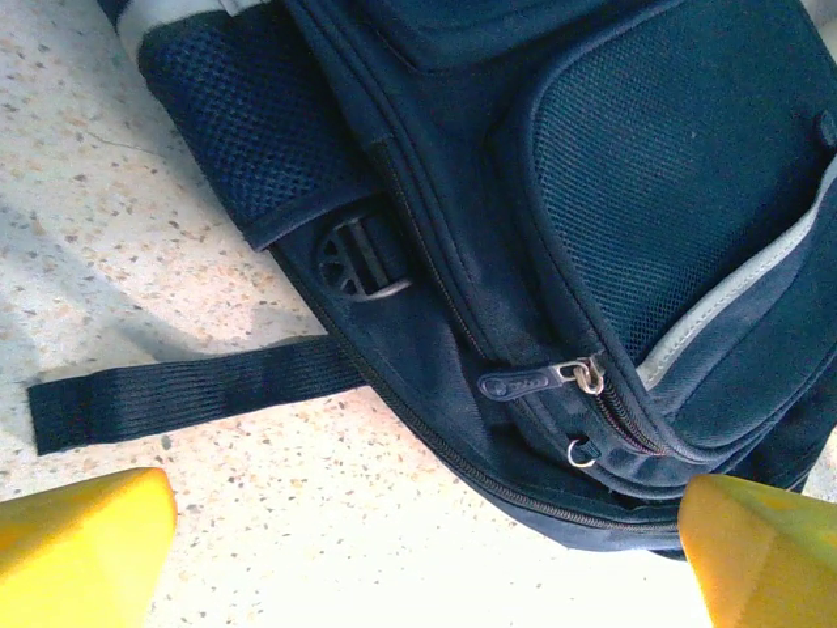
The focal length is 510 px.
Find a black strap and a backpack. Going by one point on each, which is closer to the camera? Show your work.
Black strap: pixel (118, 404), depth ≈ 17.9 cm
Backpack: pixel (547, 216), depth ≈ 15.2 cm
Compare the depths: 15.2 < 17.9
Closer: backpack
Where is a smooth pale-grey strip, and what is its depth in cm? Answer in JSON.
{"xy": [763, 262], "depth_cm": 19.4}
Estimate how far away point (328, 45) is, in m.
0.15
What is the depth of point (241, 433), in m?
0.21
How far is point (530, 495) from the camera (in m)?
0.20
